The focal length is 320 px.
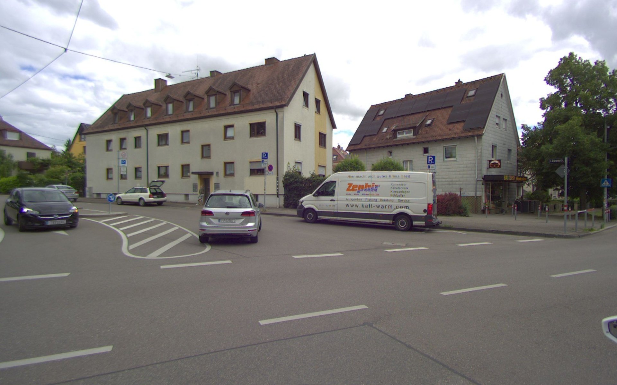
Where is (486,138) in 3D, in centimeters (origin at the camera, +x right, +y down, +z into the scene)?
(1486, -463, 2681)

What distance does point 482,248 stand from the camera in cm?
904

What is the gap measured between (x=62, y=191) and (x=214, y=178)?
13.5 meters

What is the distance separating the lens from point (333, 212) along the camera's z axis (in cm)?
1507

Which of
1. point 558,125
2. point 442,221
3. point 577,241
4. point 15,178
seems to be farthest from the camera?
point 15,178

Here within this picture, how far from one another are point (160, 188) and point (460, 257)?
2285 centimetres

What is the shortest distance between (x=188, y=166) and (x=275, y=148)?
28.3 feet

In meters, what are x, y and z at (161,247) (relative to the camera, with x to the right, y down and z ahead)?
(-3.92, 1.33, 8.28)

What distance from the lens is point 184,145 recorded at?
26.6m

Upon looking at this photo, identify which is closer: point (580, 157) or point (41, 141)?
point (580, 157)

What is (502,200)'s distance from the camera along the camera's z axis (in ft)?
98.4

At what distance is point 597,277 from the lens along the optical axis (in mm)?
6062

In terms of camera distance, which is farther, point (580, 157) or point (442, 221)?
point (580, 157)

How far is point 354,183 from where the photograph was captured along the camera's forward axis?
48.0ft

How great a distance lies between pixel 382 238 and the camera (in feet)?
35.3

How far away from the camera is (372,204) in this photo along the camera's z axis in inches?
558

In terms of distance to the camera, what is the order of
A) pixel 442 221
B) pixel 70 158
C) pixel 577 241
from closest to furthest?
pixel 577 241
pixel 442 221
pixel 70 158

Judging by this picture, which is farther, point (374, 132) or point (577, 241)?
point (374, 132)

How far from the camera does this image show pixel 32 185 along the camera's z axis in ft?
131

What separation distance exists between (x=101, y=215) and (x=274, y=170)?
10787 mm

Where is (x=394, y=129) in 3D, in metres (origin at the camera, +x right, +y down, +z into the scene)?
(8.51, -6.37, 32.07)

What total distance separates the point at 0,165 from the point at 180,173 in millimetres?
33940

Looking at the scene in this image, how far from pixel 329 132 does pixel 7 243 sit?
24.5 m
